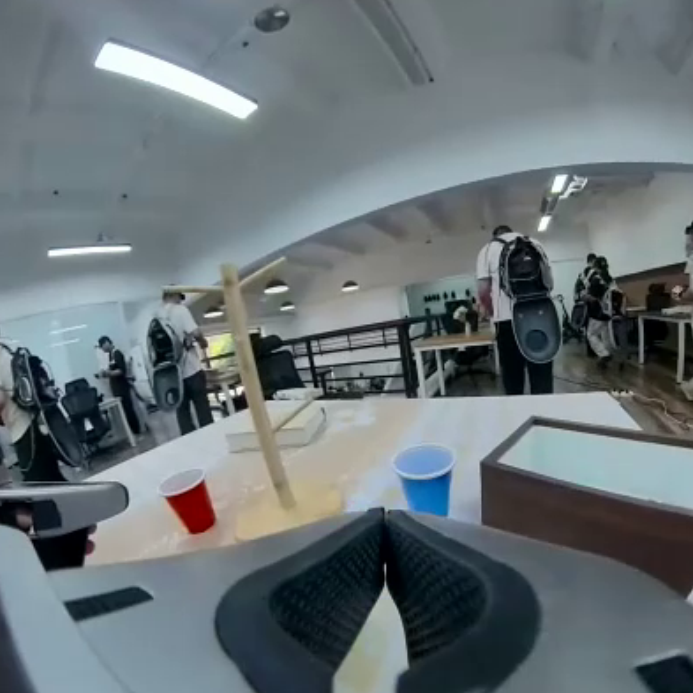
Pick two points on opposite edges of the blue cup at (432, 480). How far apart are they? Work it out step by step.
Actual span ≈ 6.0 cm
Edges: (401, 480), (452, 480)
Apparent span = 452 - 401 = 51 px
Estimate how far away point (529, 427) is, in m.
0.310
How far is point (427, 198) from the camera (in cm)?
264.0
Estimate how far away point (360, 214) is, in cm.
287.6
